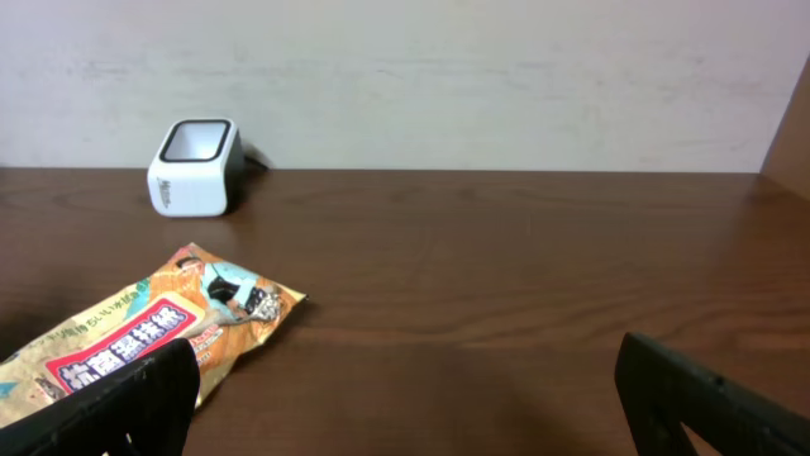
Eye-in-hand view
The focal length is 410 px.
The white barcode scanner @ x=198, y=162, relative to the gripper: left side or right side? Left.
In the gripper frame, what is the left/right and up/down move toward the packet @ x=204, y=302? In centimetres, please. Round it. 15 centimetres left; 10 centimetres down.
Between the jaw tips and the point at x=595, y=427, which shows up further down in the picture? The point at x=595, y=427.
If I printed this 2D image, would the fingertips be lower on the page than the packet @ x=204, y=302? Yes.
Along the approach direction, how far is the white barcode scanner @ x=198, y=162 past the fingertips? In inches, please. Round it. Roughly 15 inches.
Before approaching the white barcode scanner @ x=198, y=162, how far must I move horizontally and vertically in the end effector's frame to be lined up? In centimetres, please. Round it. 23 centimetres left; 5 centimetres down.
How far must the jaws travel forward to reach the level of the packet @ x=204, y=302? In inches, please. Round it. Roughly 7 inches.
